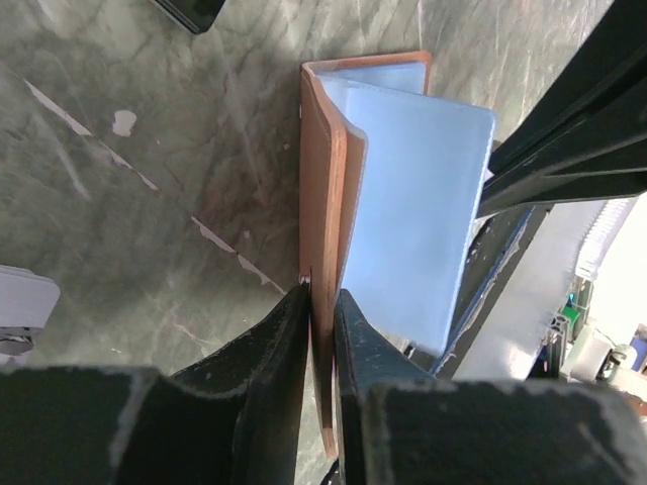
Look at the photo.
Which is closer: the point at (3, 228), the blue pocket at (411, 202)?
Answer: The point at (3, 228).
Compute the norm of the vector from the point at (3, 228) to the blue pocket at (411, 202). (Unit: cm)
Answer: 11.7 centimeters.
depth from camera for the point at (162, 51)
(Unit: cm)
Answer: 12.1 centimeters.
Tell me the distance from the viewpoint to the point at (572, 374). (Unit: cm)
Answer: 97.6 centimeters.
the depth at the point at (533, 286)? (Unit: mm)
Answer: 547 millimeters.
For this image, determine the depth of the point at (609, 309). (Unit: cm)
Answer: 211.4 centimeters.
